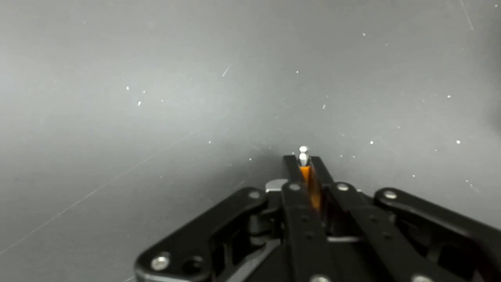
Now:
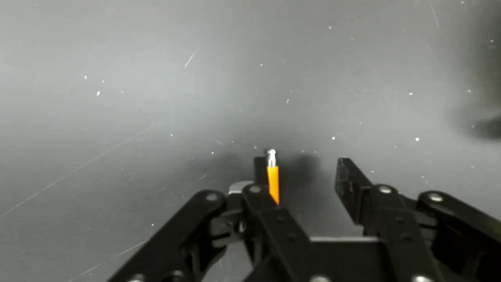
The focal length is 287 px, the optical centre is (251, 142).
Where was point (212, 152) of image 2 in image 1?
[250, 159]
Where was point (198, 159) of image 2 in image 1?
[236, 166]
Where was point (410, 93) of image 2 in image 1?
[447, 96]
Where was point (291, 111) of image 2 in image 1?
[328, 116]
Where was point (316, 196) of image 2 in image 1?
hidden
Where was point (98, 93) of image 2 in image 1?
[139, 103]
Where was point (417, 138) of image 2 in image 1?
[458, 141]
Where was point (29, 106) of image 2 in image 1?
[75, 117]
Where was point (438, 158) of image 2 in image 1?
[481, 161]
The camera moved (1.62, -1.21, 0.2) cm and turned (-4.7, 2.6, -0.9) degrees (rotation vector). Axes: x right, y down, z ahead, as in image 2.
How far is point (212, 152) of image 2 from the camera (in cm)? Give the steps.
In image 1: (250, 159)
Lens distortion: small
With the camera's turn undone = (250, 159) rotated by (4.7, -2.6, 0.9) degrees = (237, 135)
Shift in x = 237 − 212 = 25 px
Pixels from centre = 237 − 251 = -14 px
Depth = (focal length × move right − pixels from centre × move ahead) / shift = (287 × 1.62 − (-14) × 0.2) / 25 = (464.94 − (-2.8)) / 25 = 467.74 / 25 = 18.7 cm
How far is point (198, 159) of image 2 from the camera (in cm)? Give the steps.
In image 1: (236, 166)
Lens distortion: small
With the camera's turn undone = (236, 166) rotated by (4.7, -2.6, 0.9) degrees = (223, 142)
Shift in x = 223 − 198 = 25 px
Pixels from centre = 223 − 251 = -28 px
Depth = (focal length × move right − pixels from centre × move ahead) / shift = (287 × 1.62 − (-28) × 0.2) / 25 = (464.94 − (-5.6)) / 25 = 470.54 / 25 = 18.8 cm
